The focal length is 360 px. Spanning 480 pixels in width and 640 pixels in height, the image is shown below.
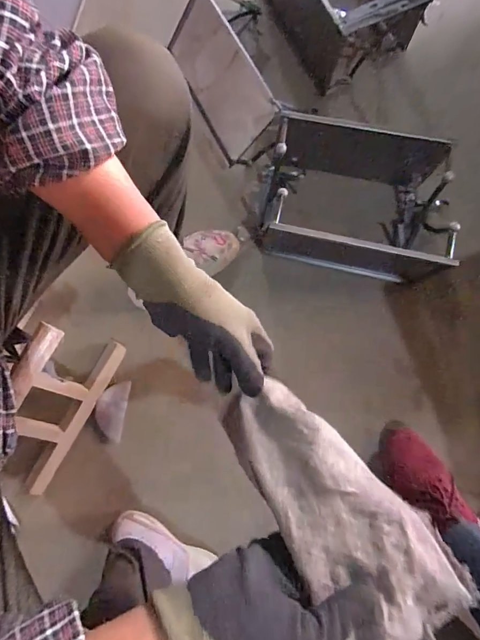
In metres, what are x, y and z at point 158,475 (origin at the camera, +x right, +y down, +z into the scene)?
(-0.168, 0.318, 0.733)

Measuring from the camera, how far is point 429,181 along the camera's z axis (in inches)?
29.49

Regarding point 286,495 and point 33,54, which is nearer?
point 33,54

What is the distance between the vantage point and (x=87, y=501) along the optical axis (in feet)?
2.260

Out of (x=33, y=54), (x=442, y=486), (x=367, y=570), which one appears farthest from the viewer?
(x=442, y=486)

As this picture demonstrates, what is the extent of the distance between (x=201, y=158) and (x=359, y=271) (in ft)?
1.410

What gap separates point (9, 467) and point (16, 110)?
660 millimetres

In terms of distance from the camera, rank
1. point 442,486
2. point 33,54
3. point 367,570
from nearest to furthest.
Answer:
point 33,54
point 367,570
point 442,486

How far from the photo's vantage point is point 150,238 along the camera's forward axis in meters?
0.264

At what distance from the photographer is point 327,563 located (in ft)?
0.932

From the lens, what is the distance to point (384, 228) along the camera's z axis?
0.804 m

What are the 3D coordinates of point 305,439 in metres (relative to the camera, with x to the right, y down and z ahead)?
(0.055, 0.102, 0.314)

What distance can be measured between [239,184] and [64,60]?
596mm

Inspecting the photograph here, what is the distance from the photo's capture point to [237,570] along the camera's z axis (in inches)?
10.73

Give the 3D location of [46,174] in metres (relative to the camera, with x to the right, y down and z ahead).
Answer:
(-0.139, -0.104, 0.250)

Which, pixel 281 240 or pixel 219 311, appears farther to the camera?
pixel 281 240

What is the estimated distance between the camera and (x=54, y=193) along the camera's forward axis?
0.847 feet

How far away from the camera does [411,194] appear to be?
0.771 m

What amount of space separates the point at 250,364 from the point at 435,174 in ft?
2.157

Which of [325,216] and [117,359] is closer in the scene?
[117,359]

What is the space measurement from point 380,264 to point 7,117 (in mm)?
686

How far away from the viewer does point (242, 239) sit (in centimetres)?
77.2

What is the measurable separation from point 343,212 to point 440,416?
0.468m
